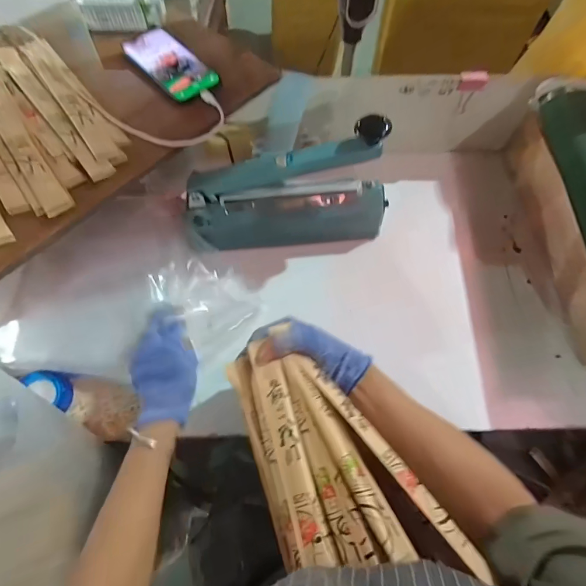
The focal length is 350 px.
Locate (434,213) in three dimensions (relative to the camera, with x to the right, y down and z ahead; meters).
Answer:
(0.249, -0.140, 0.621)

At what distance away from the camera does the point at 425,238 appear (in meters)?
0.612

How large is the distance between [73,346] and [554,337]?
68.5 centimetres

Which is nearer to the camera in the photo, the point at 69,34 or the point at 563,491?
the point at 69,34

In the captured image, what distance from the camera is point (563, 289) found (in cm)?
53.9

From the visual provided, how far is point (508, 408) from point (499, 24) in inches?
54.70

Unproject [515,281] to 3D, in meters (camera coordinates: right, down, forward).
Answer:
(0.351, -0.018, 0.556)

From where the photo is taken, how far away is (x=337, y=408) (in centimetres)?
33.1

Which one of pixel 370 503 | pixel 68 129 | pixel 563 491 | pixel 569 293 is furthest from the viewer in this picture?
pixel 563 491

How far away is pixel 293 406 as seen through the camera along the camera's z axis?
0.337 m

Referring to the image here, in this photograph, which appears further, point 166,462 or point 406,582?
point 166,462

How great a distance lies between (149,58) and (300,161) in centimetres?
30.2

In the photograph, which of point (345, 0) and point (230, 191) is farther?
point (345, 0)

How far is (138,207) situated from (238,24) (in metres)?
1.753

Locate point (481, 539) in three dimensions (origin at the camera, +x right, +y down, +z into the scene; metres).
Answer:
(0.155, 0.203, 0.291)

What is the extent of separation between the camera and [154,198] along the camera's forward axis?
1.879 ft

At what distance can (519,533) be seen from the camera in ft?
0.906

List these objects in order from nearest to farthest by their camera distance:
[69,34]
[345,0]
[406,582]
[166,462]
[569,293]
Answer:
[406,582], [166,462], [569,293], [69,34], [345,0]

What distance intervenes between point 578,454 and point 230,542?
0.881 meters

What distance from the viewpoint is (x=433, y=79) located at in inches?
22.43

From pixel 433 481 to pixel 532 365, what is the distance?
0.957 ft

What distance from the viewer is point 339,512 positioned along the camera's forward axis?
285 millimetres

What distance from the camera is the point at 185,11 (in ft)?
4.326
